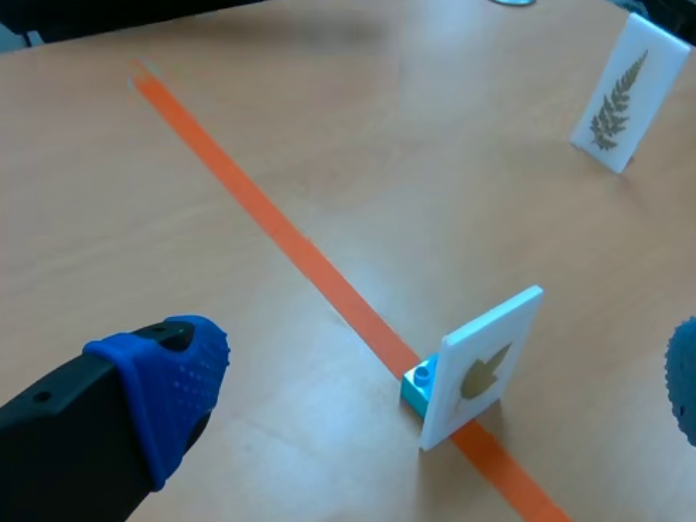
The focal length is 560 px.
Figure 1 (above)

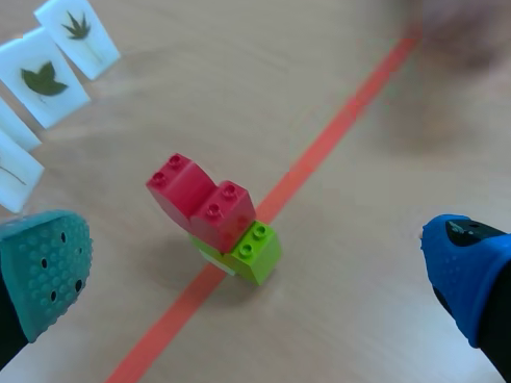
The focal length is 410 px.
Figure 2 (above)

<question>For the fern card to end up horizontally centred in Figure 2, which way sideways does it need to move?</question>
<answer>right</answer>
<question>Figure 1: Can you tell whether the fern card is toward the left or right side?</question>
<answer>right</answer>
